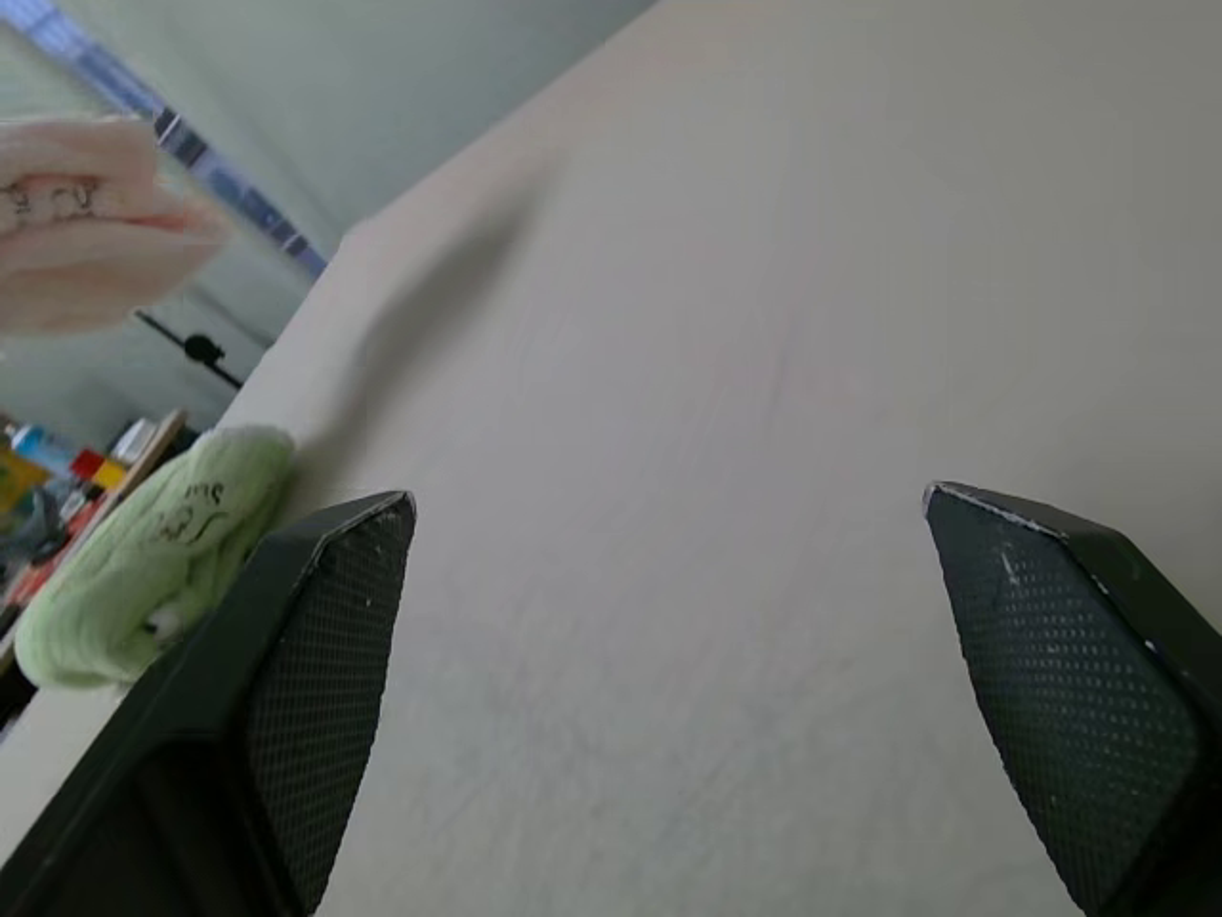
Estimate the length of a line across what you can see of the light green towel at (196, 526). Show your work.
Physical size ~ 19.0 cm
Edge pixels: (38, 685), (287, 436)
Size in pixels = sqrt((287 - 38)**2 + (685 - 436)**2) = 352 px
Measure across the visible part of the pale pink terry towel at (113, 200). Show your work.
Physical size ~ 10.9 cm
Edge pixels: (113, 119), (113, 321)
Size in pixels = 321 - 119 = 202 px
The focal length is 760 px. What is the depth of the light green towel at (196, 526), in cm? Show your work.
Depth = focal length * physical size / size in pixels = 760 * 19.0 / 352 = 41.0 cm
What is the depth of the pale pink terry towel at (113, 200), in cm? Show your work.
Depth = focal length * physical size / size in pixels = 760 * 10.9 / 202 = 41.0 cm
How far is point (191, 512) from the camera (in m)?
0.42
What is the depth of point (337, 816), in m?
0.07
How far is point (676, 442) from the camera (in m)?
0.23
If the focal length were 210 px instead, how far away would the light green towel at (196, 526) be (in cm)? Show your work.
Depth = focal length * physical size / size in pixels = 210 * 19.0 / 352 = 11.3 cm
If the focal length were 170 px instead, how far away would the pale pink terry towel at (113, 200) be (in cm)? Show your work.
Depth = focal length * physical size / size in pixels = 170 * 10.9 / 202 = 9.2 cm
